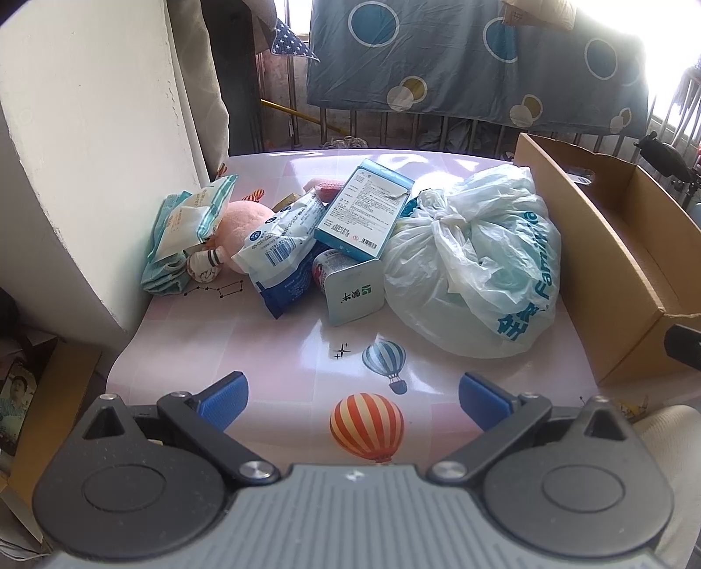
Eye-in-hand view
How far away does the light blue carton at (361, 215) sit from the point where this was shot?
(A) 33.9 cm
(B) 127.4 cm
(C) 65.8 cm
A
farther from camera: the blue-and-white soft pack at (280, 249) or the knotted white plastic bag at (473, 272)?
(A) the blue-and-white soft pack
(B) the knotted white plastic bag
A
What's farther from the viewpoint: the surface at (369, 72) or the pink plush toy at (243, 218)?
(A) the surface at (369, 72)
(B) the pink plush toy at (243, 218)
A
Estimate how far from the lens the pale pink tabletop at (280, 342) is.
(A) 46.0 cm
(B) 32.4 cm
B
Which is at a greater distance from the camera, the surface at (516, 345) or the small white cup at (355, 290)?
(A) the small white cup at (355, 290)
(B) the surface at (516, 345)
A
